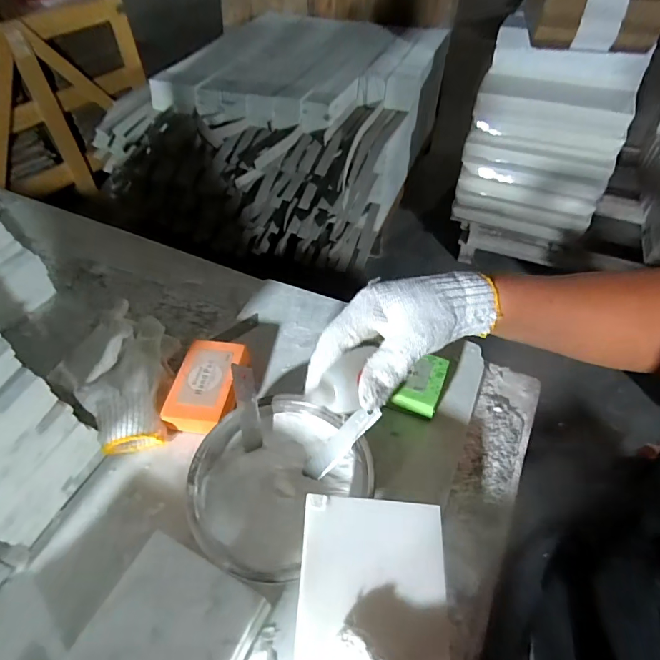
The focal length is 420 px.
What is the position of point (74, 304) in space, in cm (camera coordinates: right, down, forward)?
(-32.8, -3.2, 54.4)

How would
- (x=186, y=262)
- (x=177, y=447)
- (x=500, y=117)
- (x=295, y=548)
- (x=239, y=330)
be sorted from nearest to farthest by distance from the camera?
(x=295, y=548), (x=177, y=447), (x=239, y=330), (x=186, y=262), (x=500, y=117)

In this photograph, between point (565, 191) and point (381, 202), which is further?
point (381, 202)

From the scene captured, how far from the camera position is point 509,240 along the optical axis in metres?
1.599

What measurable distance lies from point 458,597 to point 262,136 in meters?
1.549

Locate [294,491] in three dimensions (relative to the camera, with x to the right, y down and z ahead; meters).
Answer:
(-0.029, 0.135, 0.354)

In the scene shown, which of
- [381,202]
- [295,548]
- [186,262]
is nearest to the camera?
[295,548]

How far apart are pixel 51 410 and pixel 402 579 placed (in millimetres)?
292

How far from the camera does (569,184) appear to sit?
53.03 inches

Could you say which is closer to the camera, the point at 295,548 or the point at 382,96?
the point at 295,548

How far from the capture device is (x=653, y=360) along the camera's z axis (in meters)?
0.350

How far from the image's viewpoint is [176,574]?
313mm

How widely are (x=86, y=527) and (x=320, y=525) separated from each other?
0.709ft

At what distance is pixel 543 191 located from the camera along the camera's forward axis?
1.392 metres

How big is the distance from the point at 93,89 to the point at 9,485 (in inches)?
86.95

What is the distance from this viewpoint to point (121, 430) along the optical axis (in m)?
0.379

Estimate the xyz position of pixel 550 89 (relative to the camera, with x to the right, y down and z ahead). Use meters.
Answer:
(0.646, -0.705, 1.241)

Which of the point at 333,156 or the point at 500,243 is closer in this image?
the point at 333,156

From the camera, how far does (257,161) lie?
4.748 ft

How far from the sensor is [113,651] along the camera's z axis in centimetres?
28.3

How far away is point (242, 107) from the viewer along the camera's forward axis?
1497 mm

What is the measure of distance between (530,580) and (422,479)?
0.179 meters

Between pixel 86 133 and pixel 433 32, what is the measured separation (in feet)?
5.450
